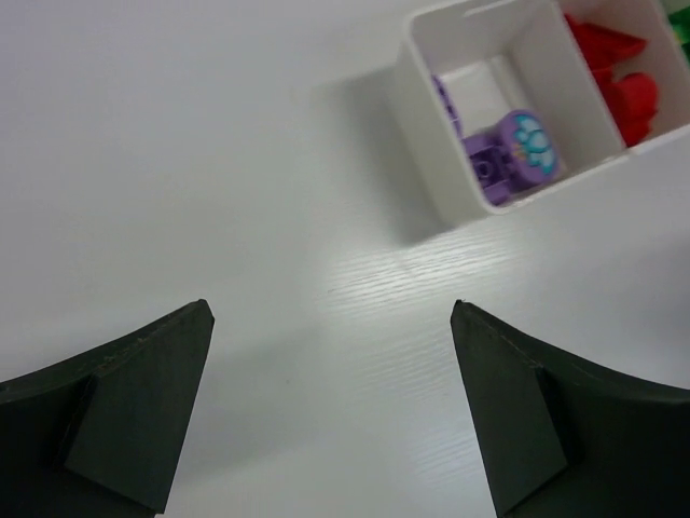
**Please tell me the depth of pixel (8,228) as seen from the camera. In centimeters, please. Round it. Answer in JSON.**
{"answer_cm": 29}

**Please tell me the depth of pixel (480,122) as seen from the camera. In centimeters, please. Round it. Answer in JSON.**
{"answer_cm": 37}

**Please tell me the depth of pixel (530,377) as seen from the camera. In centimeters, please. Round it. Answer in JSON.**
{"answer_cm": 9}

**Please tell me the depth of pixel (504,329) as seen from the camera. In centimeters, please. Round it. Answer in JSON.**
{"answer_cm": 11}

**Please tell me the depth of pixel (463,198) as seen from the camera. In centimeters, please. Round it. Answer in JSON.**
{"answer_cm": 28}

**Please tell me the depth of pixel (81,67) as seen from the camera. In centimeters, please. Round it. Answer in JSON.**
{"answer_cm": 32}

